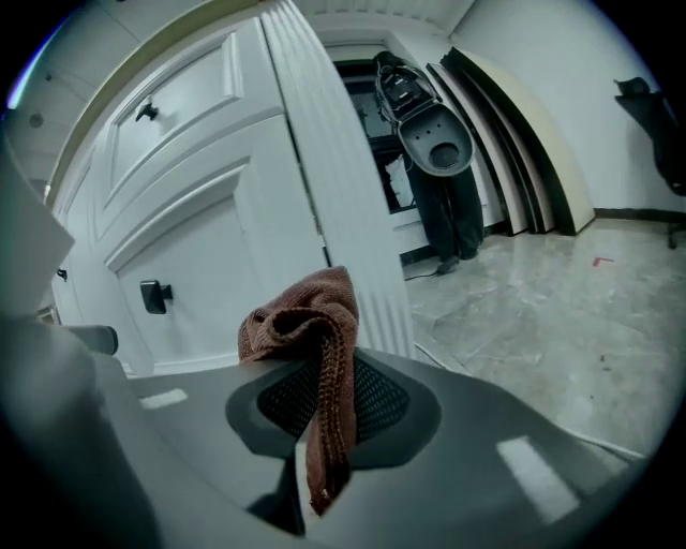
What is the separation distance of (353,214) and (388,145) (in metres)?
1.558

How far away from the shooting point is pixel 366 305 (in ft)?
0.383

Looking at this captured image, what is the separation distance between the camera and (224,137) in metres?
0.086

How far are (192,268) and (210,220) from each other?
0.140 feet

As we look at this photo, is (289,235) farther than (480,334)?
No

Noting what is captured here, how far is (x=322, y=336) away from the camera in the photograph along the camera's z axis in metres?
0.090

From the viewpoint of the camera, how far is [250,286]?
11.0cm

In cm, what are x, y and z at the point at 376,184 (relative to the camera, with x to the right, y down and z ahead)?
(2.4, -6.0, 10.6)

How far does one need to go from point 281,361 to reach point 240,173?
4.92 inches

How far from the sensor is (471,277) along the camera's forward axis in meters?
0.622

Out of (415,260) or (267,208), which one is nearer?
(267,208)

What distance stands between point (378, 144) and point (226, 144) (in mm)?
1544

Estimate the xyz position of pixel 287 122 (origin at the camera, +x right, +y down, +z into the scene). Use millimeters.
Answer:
(-40, -107, 91)

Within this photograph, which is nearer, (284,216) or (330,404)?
(330,404)

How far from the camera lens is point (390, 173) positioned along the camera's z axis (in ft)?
4.185

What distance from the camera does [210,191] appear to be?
9.2cm

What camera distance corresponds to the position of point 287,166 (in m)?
0.097

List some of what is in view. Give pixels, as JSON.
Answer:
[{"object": "cloth", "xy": [306, 322]}]
